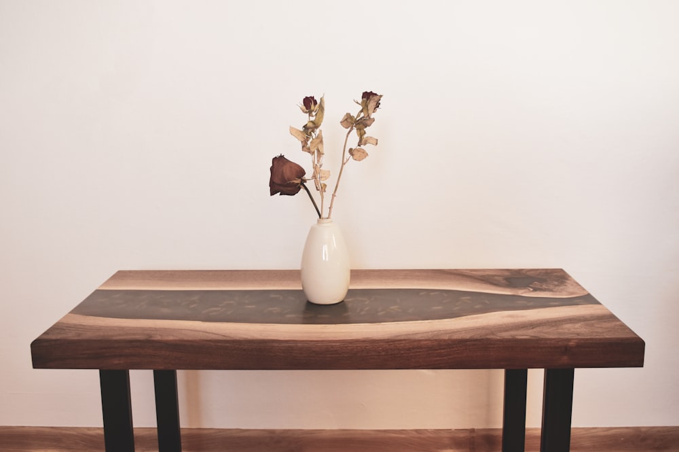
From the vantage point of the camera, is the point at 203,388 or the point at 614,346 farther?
the point at 203,388

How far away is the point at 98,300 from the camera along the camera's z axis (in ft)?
4.34

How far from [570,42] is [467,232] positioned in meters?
0.56

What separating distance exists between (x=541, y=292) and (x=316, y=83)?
30.2 inches

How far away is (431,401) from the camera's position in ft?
5.53

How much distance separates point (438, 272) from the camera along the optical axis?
4.92 ft

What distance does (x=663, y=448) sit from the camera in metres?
1.68

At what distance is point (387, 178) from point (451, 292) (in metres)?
0.39

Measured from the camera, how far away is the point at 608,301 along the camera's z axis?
1.63 metres

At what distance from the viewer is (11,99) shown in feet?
5.18

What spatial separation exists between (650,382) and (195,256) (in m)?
1.34

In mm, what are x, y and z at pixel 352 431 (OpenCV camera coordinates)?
(38, 591, 1693)

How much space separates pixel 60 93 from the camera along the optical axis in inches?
61.8

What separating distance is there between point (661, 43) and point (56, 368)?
159cm

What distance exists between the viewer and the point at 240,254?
1.63m

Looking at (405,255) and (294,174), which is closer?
(294,174)

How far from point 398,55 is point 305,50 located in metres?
0.24

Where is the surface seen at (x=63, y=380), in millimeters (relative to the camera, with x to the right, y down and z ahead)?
(-799, 448, 1700)

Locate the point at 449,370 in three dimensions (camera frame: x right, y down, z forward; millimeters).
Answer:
(313, 412, 1675)

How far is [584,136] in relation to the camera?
61.4 inches

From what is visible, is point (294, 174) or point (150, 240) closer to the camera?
point (294, 174)
